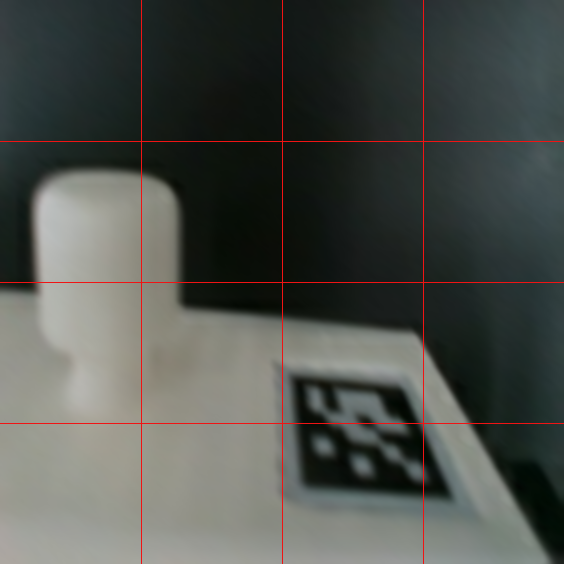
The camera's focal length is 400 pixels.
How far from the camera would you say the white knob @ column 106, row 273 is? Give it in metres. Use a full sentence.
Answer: Relative to the camera, the white knob @ column 106, row 273 sits at a depth of 0.051 m.
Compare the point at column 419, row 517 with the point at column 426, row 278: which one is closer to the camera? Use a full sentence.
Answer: Comparing how far the point at column 419, row 517 and the point at column 426, row 278 are from the camera, the nearer is the point at column 419, row 517.
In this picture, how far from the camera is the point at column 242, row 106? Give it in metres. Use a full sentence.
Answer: The scene depth at the point at column 242, row 106 is 0.078 m.
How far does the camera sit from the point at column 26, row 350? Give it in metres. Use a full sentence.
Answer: The estimated depth of the point at column 26, row 350 from the camera is 0.066 m.
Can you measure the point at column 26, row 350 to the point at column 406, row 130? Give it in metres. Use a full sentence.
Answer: distance from the point at column 26, row 350 to the point at column 406, row 130 is roughly 0.073 m
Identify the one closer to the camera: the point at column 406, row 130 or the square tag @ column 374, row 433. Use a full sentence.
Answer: Weighing the point at column 406, row 130 against the square tag @ column 374, row 433 for camera distance, the nearer is the square tag @ column 374, row 433.
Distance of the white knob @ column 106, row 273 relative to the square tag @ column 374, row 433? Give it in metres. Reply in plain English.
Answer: Straight-line distance, the square tag @ column 374, row 433 to the white knob @ column 106, row 273: 0.040 m.
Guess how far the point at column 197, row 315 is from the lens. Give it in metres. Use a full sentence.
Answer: The depth of the point at column 197, row 315 is 0.082 m.
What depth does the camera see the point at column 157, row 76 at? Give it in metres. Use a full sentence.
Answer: From the viewpoint of this photo, the point at column 157, row 76 is 0.077 m away.
